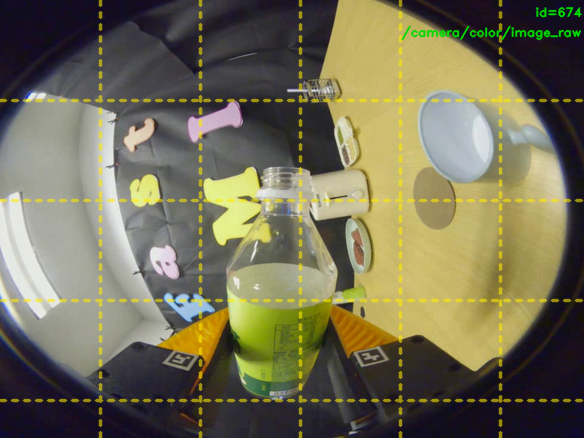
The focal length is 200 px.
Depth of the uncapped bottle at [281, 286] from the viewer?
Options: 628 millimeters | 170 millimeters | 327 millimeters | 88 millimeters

88 millimeters

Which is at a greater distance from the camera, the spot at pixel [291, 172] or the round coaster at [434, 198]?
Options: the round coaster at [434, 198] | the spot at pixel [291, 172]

the round coaster at [434, 198]

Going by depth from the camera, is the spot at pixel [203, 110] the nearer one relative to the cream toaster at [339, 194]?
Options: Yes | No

No

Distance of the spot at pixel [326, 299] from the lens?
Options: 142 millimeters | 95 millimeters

95 millimeters

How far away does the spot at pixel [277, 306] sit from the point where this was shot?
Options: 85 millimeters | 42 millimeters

85 millimeters

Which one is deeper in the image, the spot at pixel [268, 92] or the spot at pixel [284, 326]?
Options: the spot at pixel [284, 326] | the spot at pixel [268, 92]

the spot at pixel [268, 92]

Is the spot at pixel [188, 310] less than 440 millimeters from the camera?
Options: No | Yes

No

